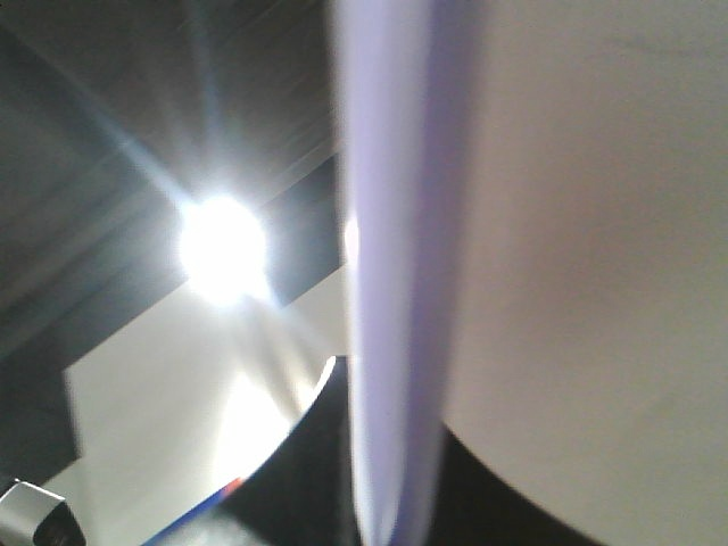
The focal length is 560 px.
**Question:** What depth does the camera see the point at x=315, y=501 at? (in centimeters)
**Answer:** 6.7 centimeters

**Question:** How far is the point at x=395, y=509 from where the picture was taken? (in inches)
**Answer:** 2.7 inches

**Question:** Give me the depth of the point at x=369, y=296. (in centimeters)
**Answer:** 6.2 centimeters

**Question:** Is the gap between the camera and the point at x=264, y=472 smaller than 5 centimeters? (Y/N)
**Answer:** N

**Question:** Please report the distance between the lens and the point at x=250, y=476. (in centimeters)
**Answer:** 7.4 centimeters

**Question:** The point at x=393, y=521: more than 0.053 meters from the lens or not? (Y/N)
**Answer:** Y

